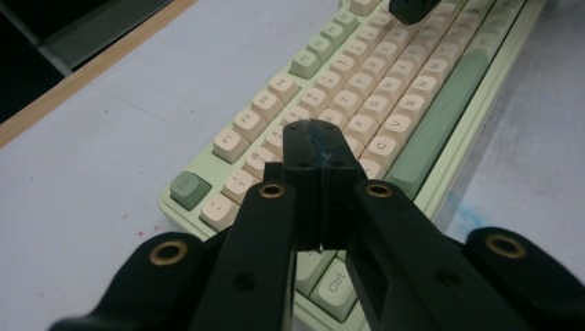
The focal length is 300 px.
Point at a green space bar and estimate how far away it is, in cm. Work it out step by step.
Pixel: (415, 162)
Opposite edges: (426, 111), (453, 128)
Span in pixels = sqrt((453 - 426)^2 + (128 - 111)^2) = 32 px
Physical span ≈ 1.8 cm
Depth = focal length * physical span / span in pixels = 300 * 1.8 / 32 = 16.9 cm
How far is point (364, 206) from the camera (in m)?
0.074
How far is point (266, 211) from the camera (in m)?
0.072
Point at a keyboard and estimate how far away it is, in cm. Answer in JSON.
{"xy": [384, 77], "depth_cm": 20.1}
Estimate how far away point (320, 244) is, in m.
0.093
